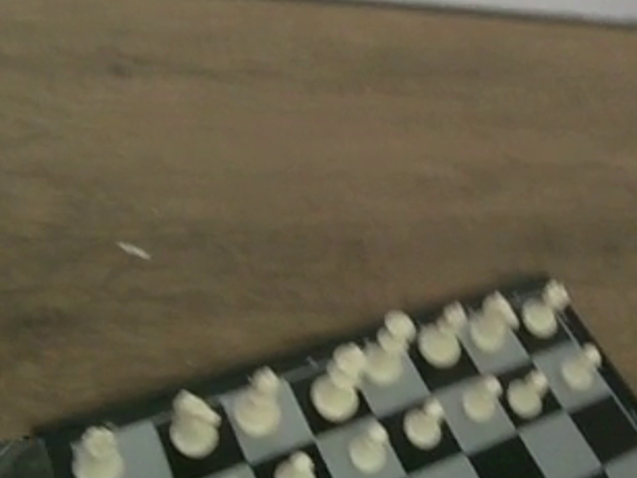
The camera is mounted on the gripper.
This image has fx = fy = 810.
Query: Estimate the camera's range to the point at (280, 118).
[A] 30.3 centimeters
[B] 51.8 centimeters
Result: B
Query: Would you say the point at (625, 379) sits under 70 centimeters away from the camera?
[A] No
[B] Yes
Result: B
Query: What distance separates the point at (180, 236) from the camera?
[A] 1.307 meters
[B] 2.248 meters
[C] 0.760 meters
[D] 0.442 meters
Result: D
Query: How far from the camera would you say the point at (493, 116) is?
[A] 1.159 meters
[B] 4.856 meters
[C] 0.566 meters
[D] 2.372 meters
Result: C
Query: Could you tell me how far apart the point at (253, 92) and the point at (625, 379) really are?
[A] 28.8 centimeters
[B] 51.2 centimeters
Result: A
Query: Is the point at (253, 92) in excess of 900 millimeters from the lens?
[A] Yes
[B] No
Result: B
